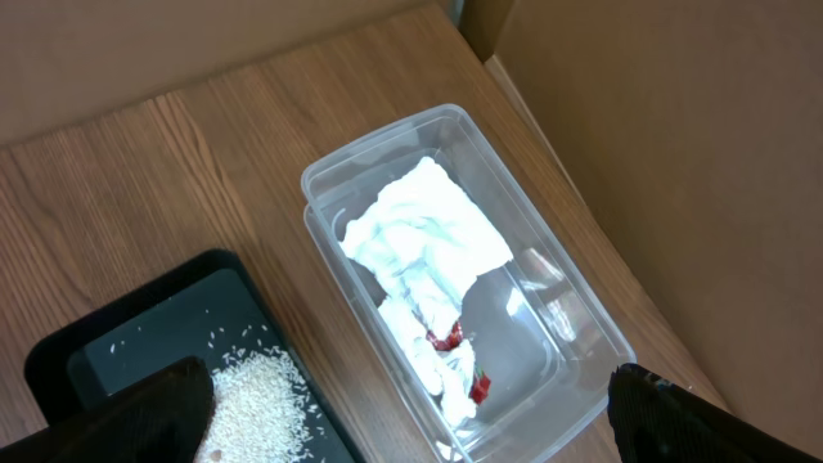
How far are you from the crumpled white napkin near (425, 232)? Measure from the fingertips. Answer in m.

About 0.356 m.

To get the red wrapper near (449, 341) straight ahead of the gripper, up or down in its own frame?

Down.

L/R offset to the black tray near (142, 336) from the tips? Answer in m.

Left 0.257 m.

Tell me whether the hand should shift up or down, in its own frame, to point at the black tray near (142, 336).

Down.

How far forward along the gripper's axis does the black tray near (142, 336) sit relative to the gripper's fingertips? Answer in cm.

About 23.7 cm.

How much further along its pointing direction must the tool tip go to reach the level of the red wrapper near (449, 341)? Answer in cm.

About 25.2 cm.

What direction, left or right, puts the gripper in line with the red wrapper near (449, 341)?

Right.

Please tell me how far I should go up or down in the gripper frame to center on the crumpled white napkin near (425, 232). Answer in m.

Down 0.124 m.

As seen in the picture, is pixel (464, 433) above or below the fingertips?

Below.

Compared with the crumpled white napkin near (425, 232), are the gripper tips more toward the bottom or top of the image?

Bottom.

